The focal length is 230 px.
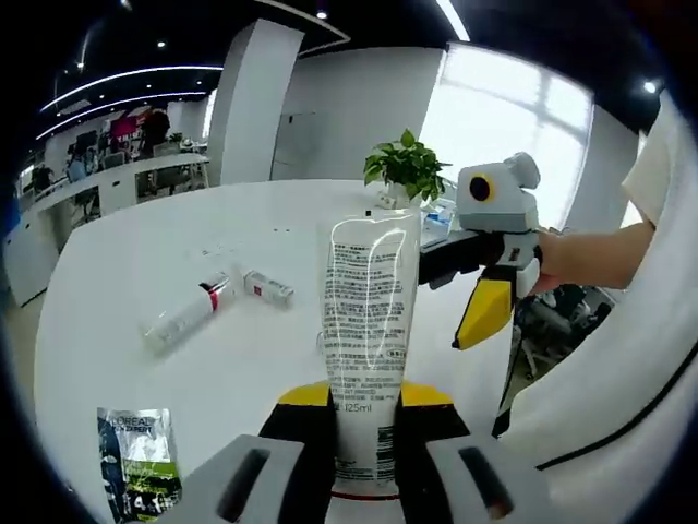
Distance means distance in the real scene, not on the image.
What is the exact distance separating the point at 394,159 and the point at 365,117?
1.943 metres

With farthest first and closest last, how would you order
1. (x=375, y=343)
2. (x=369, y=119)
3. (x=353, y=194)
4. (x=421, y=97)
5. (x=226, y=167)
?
1. (x=369, y=119)
2. (x=226, y=167)
3. (x=421, y=97)
4. (x=353, y=194)
5. (x=375, y=343)

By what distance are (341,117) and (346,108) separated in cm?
13.3

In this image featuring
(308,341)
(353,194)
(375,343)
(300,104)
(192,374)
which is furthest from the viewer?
(300,104)

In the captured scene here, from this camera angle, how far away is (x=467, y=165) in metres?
1.930

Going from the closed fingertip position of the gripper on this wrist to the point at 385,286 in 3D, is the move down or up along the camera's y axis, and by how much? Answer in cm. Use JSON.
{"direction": "up", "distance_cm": 4.6}

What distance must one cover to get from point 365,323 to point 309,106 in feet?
11.502

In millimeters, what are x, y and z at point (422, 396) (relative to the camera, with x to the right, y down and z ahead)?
(27, 51, 85)

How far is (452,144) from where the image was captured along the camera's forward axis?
1.935 meters

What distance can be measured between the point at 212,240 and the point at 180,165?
76.14 inches

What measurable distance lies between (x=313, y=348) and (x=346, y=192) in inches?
38.48

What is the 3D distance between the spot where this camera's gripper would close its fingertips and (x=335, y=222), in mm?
82

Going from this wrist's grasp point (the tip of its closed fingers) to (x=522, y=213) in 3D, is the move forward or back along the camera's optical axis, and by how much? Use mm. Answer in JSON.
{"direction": "forward", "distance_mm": 28}

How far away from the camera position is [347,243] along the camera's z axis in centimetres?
11.8

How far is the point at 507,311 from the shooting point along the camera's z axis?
123mm

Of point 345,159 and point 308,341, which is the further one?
point 345,159

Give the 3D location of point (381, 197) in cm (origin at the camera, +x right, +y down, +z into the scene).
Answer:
(9.6, -34.9, 97.2)

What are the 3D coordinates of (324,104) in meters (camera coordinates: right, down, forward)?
(-0.467, -2.303, 2.435)

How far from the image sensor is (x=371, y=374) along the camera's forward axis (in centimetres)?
8.9

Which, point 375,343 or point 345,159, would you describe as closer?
point 375,343

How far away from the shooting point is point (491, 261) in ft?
0.647

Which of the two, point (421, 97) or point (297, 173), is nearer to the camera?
point (421, 97)

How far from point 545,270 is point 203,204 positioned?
2.905ft

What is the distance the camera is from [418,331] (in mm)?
370

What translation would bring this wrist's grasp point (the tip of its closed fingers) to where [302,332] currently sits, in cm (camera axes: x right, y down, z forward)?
(-7.8, 2.9, 18.9)

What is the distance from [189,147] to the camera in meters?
2.887

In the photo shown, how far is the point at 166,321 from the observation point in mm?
214
